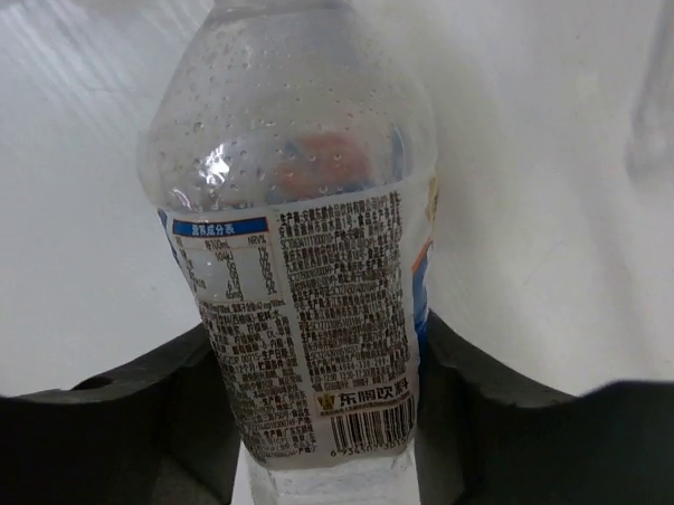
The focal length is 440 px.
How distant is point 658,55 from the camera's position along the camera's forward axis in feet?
0.442

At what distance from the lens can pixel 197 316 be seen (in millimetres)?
171

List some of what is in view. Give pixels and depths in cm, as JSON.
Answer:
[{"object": "white printed label", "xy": [304, 296], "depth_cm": 8.9}]

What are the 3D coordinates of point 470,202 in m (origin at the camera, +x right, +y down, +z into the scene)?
(0.047, -0.018, 0.155)

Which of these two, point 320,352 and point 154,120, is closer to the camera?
point 320,352

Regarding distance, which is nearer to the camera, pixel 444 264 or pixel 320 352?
pixel 320 352

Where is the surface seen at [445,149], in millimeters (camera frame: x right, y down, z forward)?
(36, -35, 146)

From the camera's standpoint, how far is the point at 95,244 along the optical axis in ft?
0.512

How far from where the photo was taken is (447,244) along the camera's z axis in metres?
0.162

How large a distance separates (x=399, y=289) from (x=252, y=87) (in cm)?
5.5

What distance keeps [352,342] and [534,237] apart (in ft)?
0.334

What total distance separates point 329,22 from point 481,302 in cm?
11.6

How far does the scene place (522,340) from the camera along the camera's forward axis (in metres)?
0.184

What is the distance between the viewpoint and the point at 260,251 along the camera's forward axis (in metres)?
0.086

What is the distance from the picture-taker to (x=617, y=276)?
17.2cm

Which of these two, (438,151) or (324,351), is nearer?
(324,351)

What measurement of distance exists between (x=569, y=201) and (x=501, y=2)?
72 millimetres

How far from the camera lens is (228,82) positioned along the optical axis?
9.9cm
